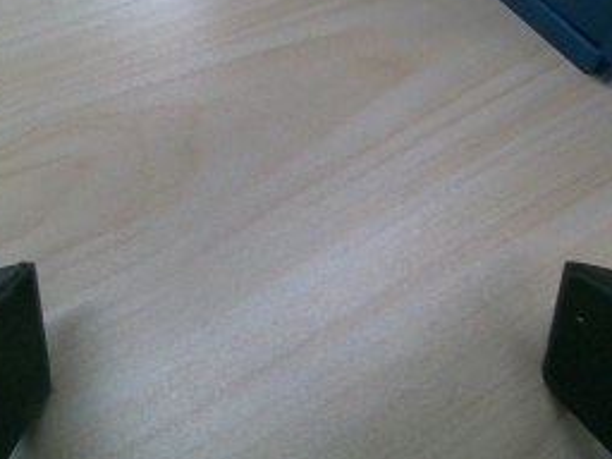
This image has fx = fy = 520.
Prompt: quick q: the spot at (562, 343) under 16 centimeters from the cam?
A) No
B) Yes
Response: B)

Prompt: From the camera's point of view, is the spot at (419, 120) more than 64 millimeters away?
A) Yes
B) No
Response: A)

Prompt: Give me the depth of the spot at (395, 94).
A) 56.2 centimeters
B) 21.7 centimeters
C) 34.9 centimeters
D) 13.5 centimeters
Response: D)

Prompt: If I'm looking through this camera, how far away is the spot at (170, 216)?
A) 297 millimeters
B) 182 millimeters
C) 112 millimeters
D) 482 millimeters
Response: C)

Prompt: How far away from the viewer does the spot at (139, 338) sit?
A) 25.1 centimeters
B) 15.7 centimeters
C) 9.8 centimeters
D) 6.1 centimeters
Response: C)

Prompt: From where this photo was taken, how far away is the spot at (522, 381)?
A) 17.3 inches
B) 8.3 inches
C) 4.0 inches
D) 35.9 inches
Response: C)

